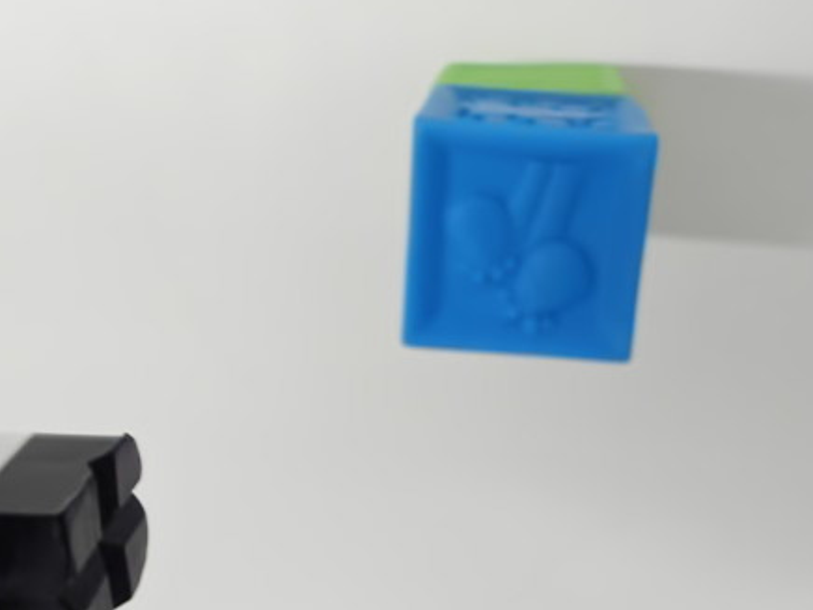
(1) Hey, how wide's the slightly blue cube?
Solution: 52 millimetres.
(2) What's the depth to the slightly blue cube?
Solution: 207 millimetres.
